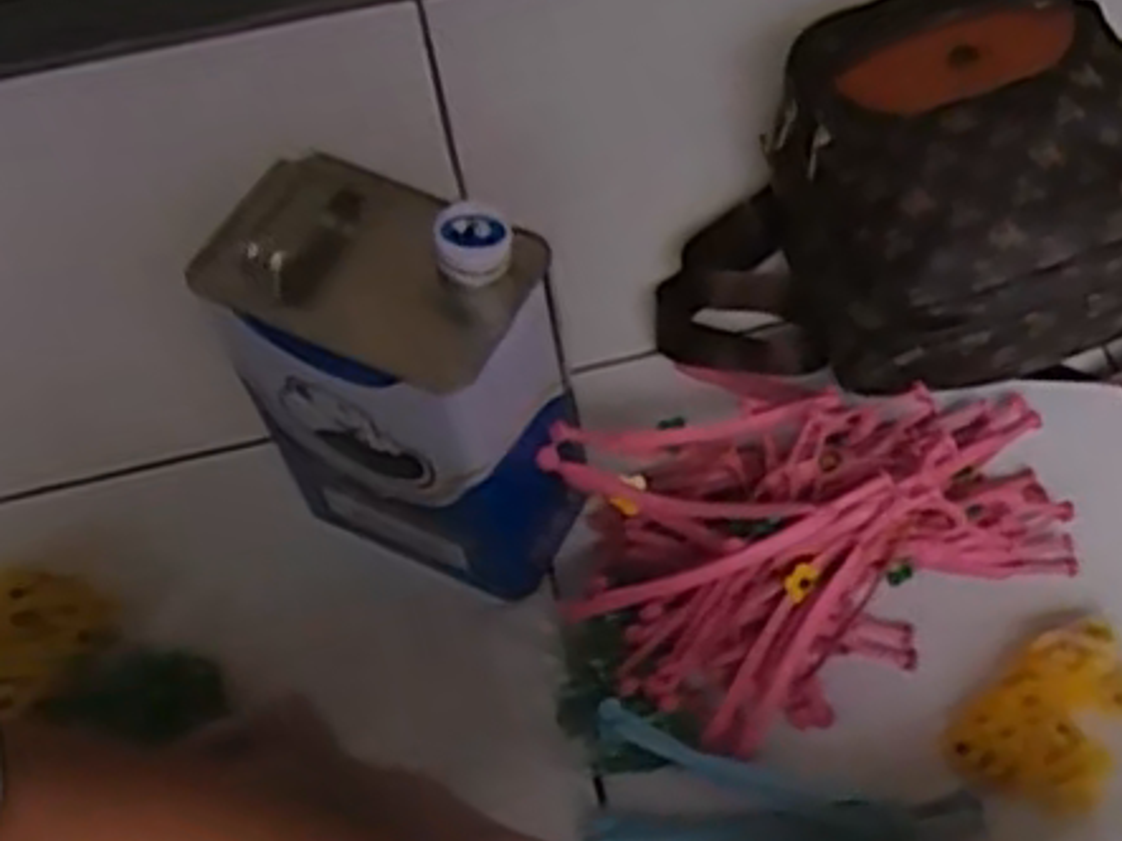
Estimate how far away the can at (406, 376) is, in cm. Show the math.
Edges: (275, 164), (527, 595)
Actual size ~ 28.1 cm
Size in pixels = sqrt((527 - 275)**2 + (595 - 164)**2) = 499 px
Focal length ~ 1410 px
Depth = focal length * actual size / size in pixels = 1410 * 28.1 / 499 = 79.4 cm
